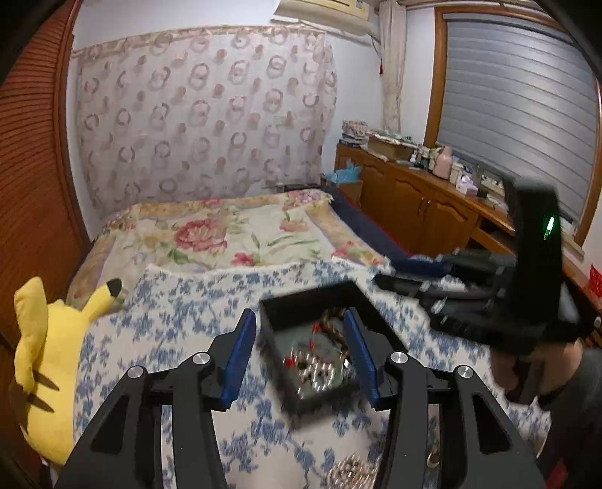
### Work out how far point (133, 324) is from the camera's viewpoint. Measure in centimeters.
Around 26.2 cm.

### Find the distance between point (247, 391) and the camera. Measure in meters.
It's about 0.218 m away.

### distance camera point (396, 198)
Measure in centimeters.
Estimated at 158.4 cm.

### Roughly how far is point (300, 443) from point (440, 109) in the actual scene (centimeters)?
Around 220.8 cm.

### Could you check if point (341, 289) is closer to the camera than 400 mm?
yes

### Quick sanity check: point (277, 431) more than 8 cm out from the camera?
yes

